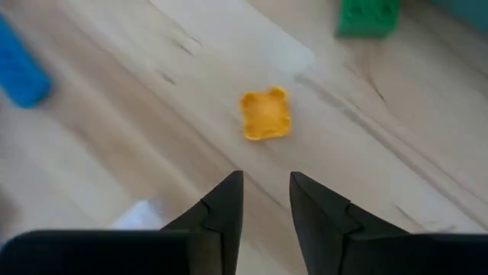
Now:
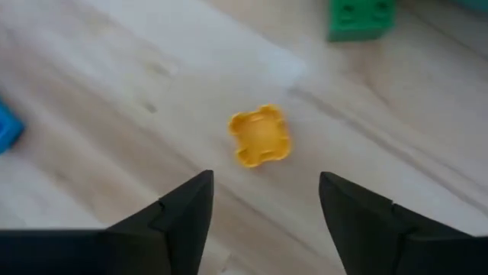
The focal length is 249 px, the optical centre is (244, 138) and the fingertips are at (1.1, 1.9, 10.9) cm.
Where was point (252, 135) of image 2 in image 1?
[259, 112]
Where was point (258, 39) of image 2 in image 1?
[273, 28]
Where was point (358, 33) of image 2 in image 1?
[364, 32]
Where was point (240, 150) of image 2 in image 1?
[246, 124]
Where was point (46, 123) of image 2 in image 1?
[73, 84]
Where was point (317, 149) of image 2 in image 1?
[314, 131]
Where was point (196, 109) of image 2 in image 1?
[210, 85]
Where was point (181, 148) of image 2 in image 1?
[193, 118]
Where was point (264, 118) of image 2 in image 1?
[272, 98]
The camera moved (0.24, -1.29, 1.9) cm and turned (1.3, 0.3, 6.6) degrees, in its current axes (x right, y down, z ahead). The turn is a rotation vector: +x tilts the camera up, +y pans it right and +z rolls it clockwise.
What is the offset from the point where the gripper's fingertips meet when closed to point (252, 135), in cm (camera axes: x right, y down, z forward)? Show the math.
Match in image 1: (259, 112)
Lens distortion: small
With the camera's turn undone = (259, 112) rotated by (-1.3, -0.3, -6.6) degrees = (255, 116)
Parallax in y = 116 - 135 = -19 px
Pixels from centre = 116 - 138 = -22 px
Depth = (focal length × move down - pixels from centre × move ahead) / parallax = (249 × (-1.29) - (-22) × 1.9) / (-19) = (-321.21 - (-41.8)) / (-19) = -279.41 / (-19) = 14.7 cm
Right of the camera = (x - centre x) × depth / focal length = (252 - 244) × 14.7 / 249 = 0.5 cm
Down from the camera = (y - centre y) × depth / focal length = (135 - 138) × 14.7 / 249 = -0.2 cm
Offset = (right, down, depth) - fingertips = (0.5, -0.2, 14.7) - (1.1, 1.9, 10.9) = (-0.6, -2.1, 3.8) cm
If I closed now, would that point be between the fingertips? no
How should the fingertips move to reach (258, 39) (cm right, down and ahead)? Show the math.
Match in image 1: (273, 28)
Lens distortion: small
With the camera's turn undone = (273, 28) rotated by (-1.3, -0.3, -6.6) degrees = (259, 32)
Parallax in y = 32 - 39 = -7 px, too small to triangulate
Depth ≈ 16.1 cm
Right of the camera = (x - centre x) × depth / focal length = (258 - 244) × 16.1 / 249 = 0.9 cm
Down from the camera = (y - centre y) × depth / focal length = (39 - 138) × 16.1 / 249 = -6.4 cm
Offset = (right, down, depth) - fingertips = (0.9, -6.4, 16.1) - (1.1, 1.9, 10.9) = (-0.2, -8.3, 5.2) cm
If I closed now, would that point be between the fingertips? no
